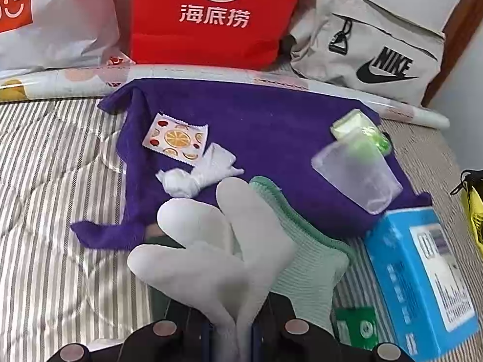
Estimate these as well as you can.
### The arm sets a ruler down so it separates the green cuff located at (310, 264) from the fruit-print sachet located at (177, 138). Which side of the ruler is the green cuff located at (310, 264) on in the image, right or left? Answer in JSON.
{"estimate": "right"}

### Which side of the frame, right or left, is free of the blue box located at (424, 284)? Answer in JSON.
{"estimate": "left"}

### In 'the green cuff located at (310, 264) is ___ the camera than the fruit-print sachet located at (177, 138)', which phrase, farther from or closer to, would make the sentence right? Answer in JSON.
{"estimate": "closer to"}

